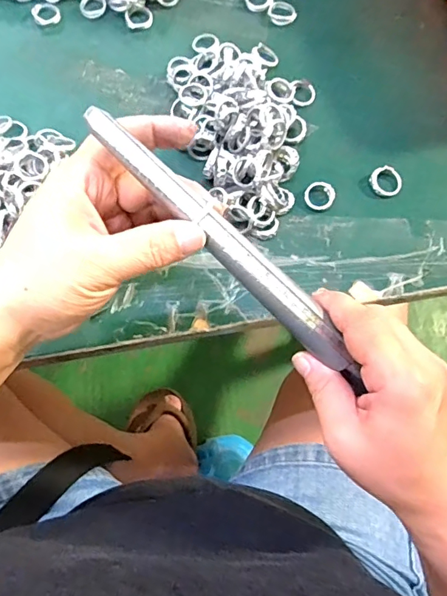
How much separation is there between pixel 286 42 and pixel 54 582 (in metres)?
0.40

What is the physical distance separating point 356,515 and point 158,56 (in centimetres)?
43.0

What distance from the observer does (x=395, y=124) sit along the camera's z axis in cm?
36.6

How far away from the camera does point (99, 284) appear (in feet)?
0.72

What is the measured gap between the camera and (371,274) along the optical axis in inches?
12.71

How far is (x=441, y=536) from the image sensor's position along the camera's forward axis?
0.761ft

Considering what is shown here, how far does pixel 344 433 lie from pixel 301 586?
0.237 ft

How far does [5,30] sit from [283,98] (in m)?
0.24

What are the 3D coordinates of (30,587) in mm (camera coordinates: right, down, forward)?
(-76, 114, 185)

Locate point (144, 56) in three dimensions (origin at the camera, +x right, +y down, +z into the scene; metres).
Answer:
(-0.064, -0.195, 0.382)

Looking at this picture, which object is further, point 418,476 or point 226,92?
point 226,92

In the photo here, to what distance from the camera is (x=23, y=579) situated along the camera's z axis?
19.0 centimetres

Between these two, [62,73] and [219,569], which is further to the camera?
[62,73]

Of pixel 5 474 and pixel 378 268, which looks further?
pixel 5 474

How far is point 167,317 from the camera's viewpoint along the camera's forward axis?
12.17 inches

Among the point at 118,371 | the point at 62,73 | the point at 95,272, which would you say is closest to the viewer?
the point at 95,272

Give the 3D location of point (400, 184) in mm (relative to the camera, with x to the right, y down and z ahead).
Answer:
(130, -83, 345)

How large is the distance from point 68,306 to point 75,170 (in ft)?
0.22

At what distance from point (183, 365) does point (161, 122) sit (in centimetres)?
81.2

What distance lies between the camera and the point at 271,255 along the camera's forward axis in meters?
0.33

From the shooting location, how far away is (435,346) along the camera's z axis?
1.06 meters

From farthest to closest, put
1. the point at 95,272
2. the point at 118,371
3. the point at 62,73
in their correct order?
1. the point at 118,371
2. the point at 62,73
3. the point at 95,272

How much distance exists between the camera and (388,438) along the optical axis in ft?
0.74
